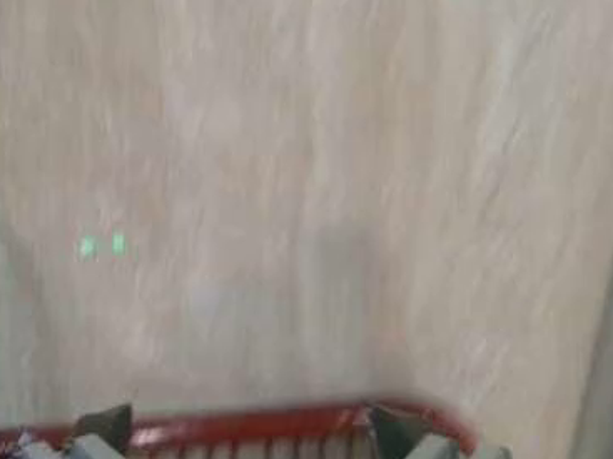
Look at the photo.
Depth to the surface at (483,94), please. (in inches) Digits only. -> 11.9
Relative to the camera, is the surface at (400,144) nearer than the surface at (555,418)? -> Yes
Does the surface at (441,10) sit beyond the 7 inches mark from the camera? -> Yes
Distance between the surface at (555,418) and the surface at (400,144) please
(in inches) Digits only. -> 7.2
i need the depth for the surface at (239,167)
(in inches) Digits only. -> 11.8
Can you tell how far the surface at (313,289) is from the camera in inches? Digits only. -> 12.9
